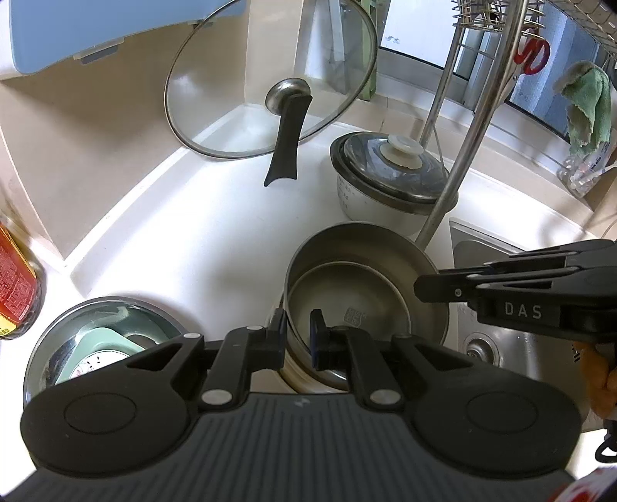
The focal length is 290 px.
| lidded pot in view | yes |
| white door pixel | not in the image |
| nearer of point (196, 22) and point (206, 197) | point (196, 22) |
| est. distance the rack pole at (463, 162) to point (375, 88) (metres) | 0.372 |
